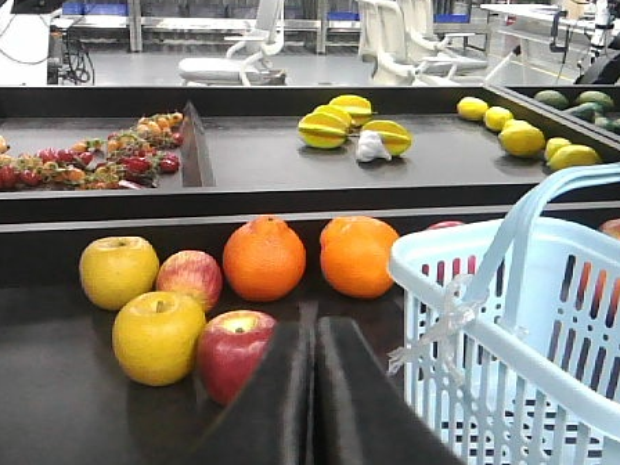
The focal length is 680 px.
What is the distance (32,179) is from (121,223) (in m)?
0.375

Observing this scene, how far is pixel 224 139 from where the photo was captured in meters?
1.399

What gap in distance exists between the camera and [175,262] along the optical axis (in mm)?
722

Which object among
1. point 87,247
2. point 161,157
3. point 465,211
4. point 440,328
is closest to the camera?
point 440,328

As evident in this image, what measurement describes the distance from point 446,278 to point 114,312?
1.220ft

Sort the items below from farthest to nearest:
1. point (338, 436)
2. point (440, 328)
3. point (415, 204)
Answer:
point (415, 204) > point (440, 328) > point (338, 436)

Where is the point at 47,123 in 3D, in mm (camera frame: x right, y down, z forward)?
(-551, -229, 1442)

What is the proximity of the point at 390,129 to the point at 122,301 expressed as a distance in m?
0.728

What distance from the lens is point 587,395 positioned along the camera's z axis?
1.177 ft

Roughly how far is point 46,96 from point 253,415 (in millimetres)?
1536

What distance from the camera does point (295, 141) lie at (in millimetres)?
1393

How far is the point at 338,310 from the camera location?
0.758 meters

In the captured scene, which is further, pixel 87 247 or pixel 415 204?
pixel 415 204

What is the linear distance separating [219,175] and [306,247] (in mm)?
408

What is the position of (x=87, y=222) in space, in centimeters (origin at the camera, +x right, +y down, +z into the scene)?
(-25.5, -1.2, 79.1)

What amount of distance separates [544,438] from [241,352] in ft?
0.816

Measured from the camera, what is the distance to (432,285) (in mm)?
474

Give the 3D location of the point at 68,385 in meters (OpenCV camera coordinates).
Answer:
(-0.213, 0.135, 0.619)

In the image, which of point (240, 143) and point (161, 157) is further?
point (240, 143)

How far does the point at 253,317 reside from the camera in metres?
0.604

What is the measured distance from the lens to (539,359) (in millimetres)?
386

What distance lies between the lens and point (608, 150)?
1.201 meters

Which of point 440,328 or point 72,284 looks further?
point 72,284
